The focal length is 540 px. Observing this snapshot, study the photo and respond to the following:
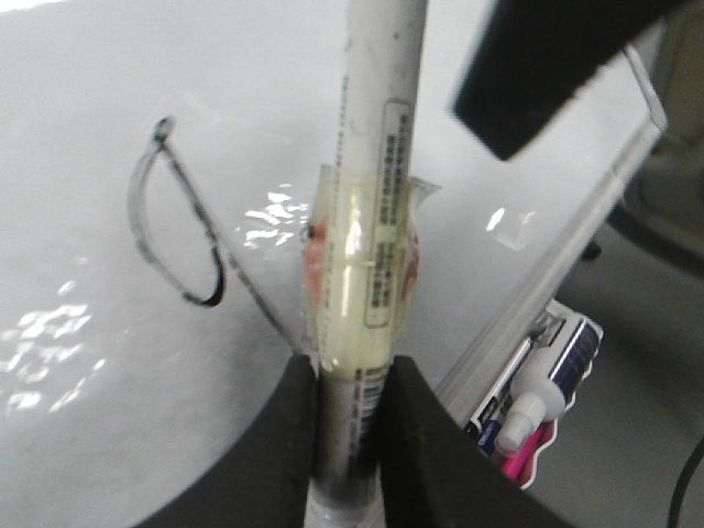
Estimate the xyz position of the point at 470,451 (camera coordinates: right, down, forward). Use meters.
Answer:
(0.017, 0.030, 0.079)

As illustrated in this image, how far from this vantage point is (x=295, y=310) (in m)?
0.192

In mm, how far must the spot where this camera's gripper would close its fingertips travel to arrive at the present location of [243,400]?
68

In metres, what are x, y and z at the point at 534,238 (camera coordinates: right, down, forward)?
(0.105, -0.002, 0.315)

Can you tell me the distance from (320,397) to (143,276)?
0.077m

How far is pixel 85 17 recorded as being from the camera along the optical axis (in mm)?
163

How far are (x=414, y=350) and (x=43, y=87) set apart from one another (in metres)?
0.162

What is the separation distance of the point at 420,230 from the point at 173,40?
12.8cm

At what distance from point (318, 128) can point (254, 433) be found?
0.153m

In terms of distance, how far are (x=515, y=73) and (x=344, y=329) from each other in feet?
0.228

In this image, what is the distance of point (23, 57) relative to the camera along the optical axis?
5.87 inches

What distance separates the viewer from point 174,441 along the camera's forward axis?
15.6cm

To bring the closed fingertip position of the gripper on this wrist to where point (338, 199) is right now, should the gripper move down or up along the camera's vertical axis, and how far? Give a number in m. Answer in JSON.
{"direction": "up", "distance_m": 0.041}

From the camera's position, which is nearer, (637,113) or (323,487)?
(323,487)

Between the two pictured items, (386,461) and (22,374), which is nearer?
(386,461)

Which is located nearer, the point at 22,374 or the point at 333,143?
the point at 22,374

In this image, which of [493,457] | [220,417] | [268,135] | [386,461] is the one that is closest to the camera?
[386,461]

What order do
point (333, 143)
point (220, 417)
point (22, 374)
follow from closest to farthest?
point (22, 374) < point (220, 417) < point (333, 143)

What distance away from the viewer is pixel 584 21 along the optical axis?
0.390 ft

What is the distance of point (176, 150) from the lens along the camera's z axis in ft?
0.568

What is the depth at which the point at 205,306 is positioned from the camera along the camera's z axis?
6.67 inches

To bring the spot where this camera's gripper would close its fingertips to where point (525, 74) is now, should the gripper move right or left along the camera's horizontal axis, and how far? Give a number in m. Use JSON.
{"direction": "right", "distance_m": 0.040}

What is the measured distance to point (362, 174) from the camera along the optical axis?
9.9 cm

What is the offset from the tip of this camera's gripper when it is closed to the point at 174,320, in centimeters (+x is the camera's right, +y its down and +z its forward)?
(-5.3, -1.0, 4.6)

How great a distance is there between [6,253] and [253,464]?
3.95 inches

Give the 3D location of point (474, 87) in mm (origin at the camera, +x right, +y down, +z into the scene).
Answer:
(28, -36, 127)

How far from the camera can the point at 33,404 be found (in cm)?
13.4
